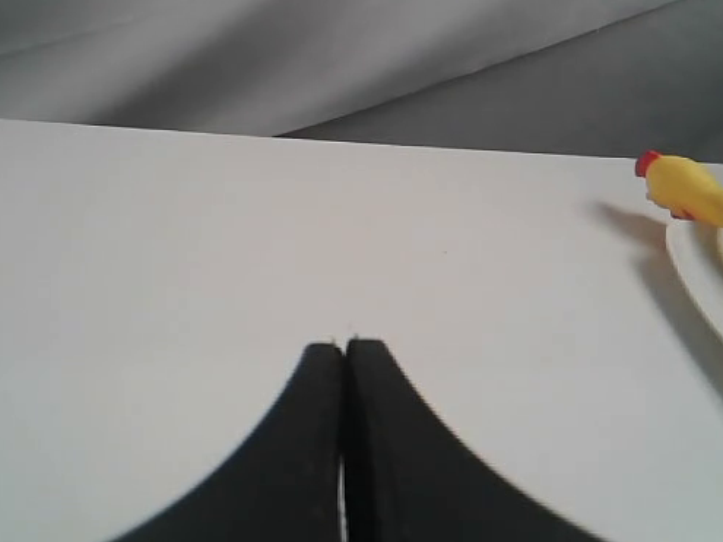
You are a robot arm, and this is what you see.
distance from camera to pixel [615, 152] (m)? 0.912 m
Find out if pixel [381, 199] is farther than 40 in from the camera no
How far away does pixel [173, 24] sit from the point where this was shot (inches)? 33.0 in
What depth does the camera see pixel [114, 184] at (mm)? 550 mm
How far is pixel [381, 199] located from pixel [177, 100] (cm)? 44.5 cm
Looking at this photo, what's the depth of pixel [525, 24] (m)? 0.827 m
